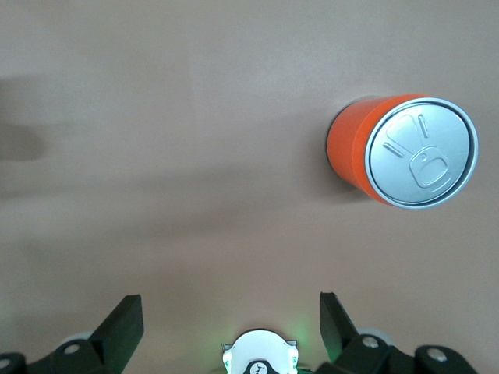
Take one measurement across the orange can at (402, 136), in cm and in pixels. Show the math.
Real size ≈ 16.7 cm
Endpoints: (402, 94), (402, 207)
Size in pixels = 207 − 94 = 113 px
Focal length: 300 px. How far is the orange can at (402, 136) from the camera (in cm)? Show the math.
Depth = focal length × real size / size in pixels = 300 × 16.7 / 113 = 44.3 cm
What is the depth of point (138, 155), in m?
0.642
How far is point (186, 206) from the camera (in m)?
0.668
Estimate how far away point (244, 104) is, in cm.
61.7
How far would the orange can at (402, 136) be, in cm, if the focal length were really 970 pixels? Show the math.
Depth = focal length × real size / size in pixels = 970 × 16.7 / 113 = 143.4 cm
